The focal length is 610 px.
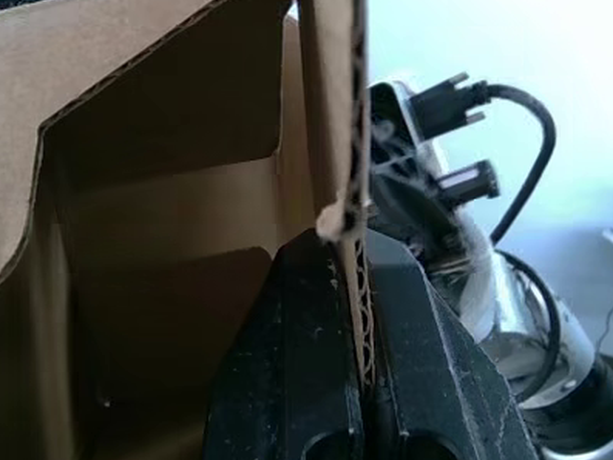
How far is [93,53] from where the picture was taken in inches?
2.74

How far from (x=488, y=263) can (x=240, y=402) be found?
0.650ft

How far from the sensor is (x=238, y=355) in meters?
0.066

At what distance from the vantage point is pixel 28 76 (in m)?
0.071

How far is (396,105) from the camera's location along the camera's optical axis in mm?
249

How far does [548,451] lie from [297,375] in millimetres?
336

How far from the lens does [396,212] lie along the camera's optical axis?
0.709 feet

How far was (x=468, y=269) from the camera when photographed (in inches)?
9.16

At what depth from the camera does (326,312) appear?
0.070m

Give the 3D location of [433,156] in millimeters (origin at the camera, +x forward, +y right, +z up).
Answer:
(245, 50, 30)

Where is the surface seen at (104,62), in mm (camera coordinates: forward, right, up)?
(68, -23, 19)

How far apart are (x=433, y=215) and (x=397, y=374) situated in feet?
0.520

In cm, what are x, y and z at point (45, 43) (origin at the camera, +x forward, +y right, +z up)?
(7.3, -3.2, 2.3)

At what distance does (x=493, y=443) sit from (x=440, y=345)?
0.036ft

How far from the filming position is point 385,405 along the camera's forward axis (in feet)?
0.207

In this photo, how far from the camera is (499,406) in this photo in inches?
2.58
